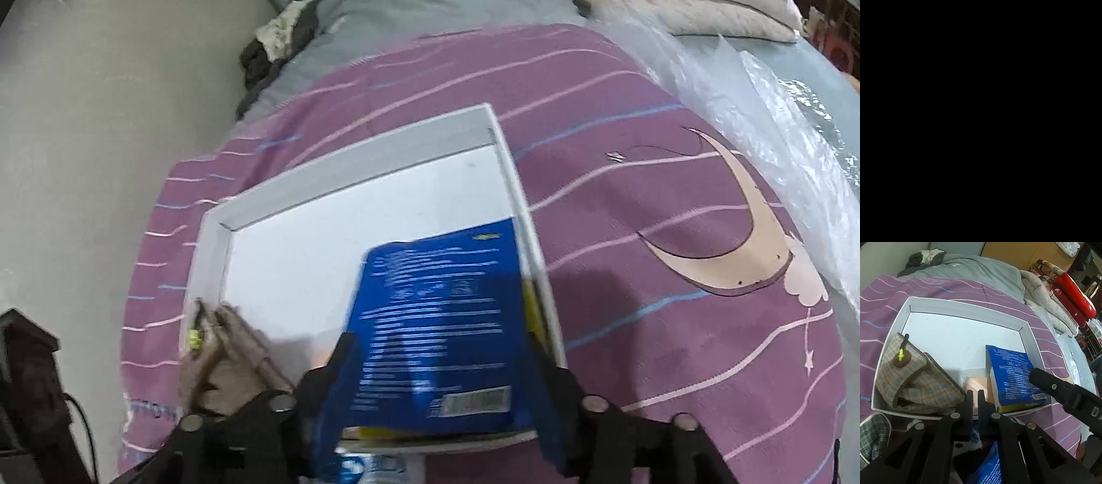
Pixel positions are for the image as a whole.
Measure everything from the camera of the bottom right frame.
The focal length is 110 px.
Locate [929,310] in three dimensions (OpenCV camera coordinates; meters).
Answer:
(-0.098, -0.102, 0.190)

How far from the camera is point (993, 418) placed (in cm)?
7.6

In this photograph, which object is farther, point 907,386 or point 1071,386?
point 907,386

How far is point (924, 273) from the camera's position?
0.30 metres

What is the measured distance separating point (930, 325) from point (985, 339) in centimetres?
10.7

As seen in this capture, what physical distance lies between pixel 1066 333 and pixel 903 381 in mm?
515

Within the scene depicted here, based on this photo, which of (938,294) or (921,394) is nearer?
(921,394)

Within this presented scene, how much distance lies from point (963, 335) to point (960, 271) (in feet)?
1.31

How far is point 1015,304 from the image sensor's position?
11.91 inches

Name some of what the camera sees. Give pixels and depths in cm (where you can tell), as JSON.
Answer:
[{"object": "grey plaid pouch", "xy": [864, 441]}, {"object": "white box", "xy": [919, 303], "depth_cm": 17.1}, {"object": "blue packet", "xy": [1014, 376], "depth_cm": 16.7}, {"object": "beige plaid cloth pouch", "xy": [913, 379], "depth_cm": 10.5}]

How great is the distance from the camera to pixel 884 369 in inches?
3.57

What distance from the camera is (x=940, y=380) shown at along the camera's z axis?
117 millimetres

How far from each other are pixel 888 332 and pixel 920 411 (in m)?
0.14

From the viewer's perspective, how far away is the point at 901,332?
0.16m

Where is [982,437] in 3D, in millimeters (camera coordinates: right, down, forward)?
(2, 50, 65)

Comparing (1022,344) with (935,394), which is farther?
(1022,344)

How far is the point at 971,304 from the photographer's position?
198 millimetres

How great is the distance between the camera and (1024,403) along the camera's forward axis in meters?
0.14
